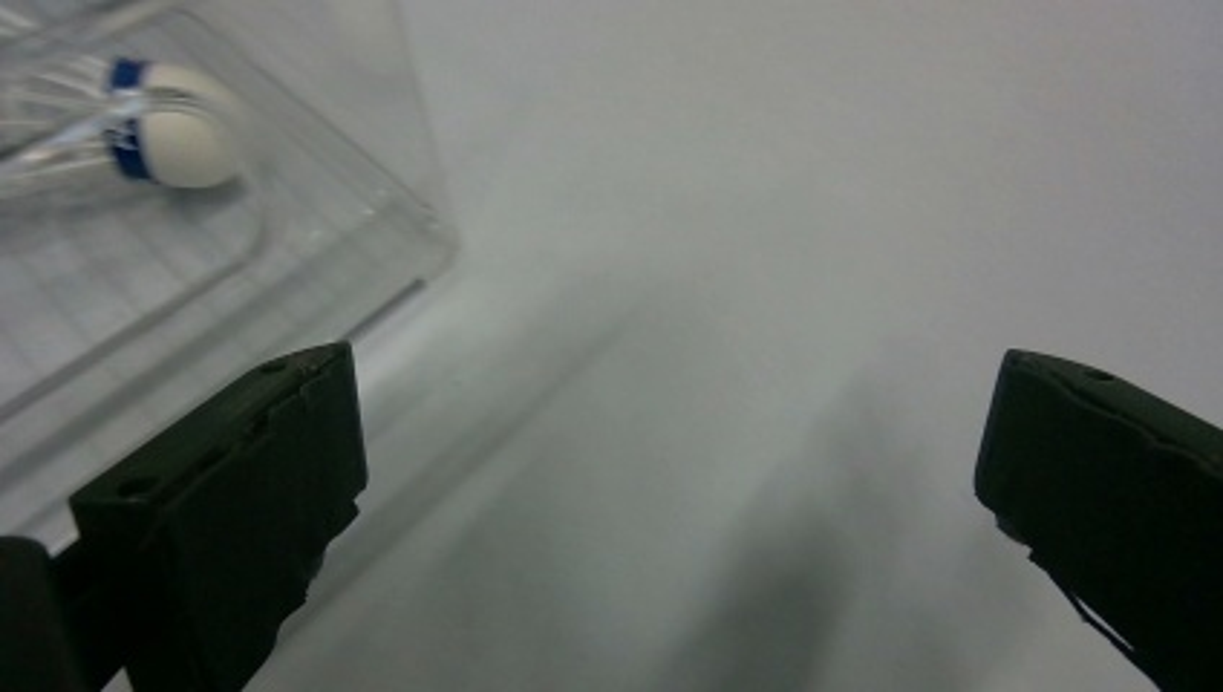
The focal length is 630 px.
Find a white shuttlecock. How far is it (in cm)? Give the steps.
Position in the image: (171, 148)
Edge pixels: (117, 59), (123, 175)
Apparent size = √((123 − 117)² + (175 − 59)²) = 116 px
Real size ≈ 2.3 cm
Distance = focal length × real size / apparent size = 630 × 2.3 / 116 = 12.5 cm
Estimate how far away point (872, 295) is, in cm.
14.9
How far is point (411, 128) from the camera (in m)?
0.164
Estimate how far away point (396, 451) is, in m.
0.125
